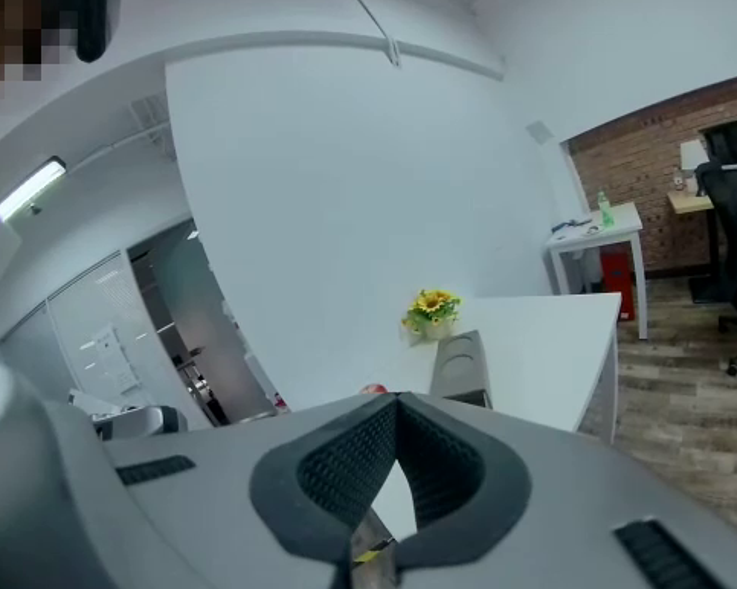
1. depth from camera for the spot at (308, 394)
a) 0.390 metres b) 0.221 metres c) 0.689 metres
c) 0.689 metres
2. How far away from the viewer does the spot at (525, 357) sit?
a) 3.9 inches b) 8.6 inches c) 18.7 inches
c) 18.7 inches
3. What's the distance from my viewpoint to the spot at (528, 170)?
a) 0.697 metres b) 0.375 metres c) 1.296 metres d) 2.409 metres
c) 1.296 metres
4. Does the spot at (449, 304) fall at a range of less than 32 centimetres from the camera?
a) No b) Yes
a) No
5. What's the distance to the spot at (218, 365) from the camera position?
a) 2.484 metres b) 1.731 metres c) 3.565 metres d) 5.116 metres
a) 2.484 metres
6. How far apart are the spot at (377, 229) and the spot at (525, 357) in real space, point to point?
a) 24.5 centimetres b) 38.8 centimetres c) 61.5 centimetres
c) 61.5 centimetres
